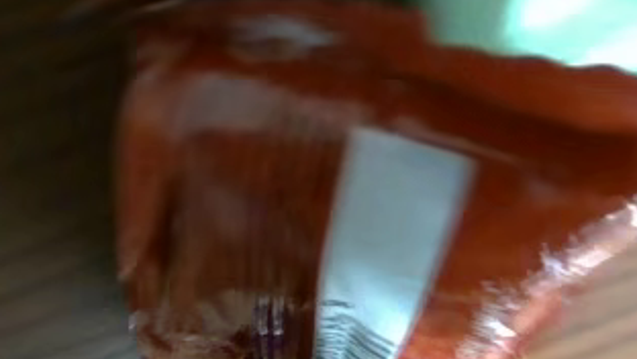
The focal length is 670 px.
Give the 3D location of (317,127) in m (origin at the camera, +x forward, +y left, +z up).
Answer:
(0.075, 0.000, 0.006)

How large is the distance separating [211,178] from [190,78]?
0.01m

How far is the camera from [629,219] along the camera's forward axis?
0.354 ft

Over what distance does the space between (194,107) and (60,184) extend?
18mm

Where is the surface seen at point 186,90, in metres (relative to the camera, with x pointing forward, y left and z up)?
(0.069, 0.014, 0.009)

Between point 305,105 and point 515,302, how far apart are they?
50 mm

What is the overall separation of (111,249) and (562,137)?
0.06 meters

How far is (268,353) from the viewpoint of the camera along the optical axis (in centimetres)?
8.5

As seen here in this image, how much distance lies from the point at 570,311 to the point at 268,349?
0.06 m

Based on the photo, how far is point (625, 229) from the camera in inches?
4.31

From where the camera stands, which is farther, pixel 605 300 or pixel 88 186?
pixel 605 300

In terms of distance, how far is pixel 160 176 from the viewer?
0.07 meters

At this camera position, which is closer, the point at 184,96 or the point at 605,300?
the point at 184,96

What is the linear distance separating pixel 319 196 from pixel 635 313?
0.08 metres

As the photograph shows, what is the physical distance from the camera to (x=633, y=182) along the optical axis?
0.338 ft

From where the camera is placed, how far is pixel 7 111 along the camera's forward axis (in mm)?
66

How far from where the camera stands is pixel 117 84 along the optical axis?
6.9 centimetres

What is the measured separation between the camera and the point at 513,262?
9.8cm

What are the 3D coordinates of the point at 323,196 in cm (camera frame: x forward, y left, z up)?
(7.9, 0.0, -0.2)

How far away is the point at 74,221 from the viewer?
0.245 feet

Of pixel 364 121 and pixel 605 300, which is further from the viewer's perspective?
pixel 605 300
